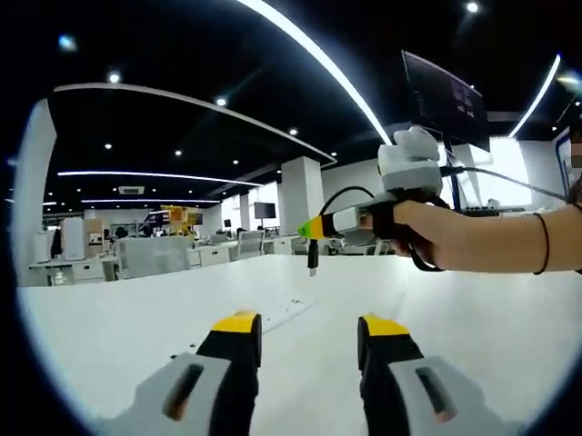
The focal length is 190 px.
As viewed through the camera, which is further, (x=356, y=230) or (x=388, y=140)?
(x=388, y=140)

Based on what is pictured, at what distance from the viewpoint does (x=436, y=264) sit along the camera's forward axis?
0.534 ft

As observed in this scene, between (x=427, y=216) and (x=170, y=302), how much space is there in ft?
1.577

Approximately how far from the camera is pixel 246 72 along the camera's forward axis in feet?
5.867

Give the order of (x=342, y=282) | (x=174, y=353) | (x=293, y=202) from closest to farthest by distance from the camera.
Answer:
(x=174, y=353), (x=342, y=282), (x=293, y=202)

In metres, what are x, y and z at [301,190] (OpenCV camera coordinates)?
(-0.083, -0.772, 4.360)

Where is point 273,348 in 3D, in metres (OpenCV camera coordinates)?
(-0.039, 0.152, 0.197)

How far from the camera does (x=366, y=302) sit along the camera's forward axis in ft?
1.035

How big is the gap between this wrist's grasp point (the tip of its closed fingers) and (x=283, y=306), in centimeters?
23.3

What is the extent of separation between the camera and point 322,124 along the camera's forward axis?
3326mm

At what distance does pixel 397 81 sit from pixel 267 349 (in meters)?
3.215

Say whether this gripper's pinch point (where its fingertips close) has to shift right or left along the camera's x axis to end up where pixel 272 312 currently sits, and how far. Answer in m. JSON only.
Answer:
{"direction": "left", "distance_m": 0.054}

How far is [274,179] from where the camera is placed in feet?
18.796

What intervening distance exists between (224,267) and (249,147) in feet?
12.296

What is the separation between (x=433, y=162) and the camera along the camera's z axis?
0.524 ft

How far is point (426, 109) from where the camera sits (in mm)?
526

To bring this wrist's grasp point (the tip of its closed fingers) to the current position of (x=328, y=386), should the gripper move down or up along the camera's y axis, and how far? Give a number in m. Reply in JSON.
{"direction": "down", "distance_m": 0.097}

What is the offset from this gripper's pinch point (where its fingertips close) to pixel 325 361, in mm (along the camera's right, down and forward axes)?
(24, 97, 44)

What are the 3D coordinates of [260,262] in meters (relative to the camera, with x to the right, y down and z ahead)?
(-0.199, 0.170, 0.832)

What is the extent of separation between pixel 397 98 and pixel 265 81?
6.911ft

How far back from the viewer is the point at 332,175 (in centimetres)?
561.1

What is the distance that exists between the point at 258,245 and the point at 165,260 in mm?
1709

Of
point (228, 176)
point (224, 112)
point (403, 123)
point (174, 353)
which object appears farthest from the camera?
point (228, 176)

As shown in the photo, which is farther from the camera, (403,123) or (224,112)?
(403,123)

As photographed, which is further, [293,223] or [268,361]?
[293,223]

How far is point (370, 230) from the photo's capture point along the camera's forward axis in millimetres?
197

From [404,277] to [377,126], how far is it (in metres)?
3.323
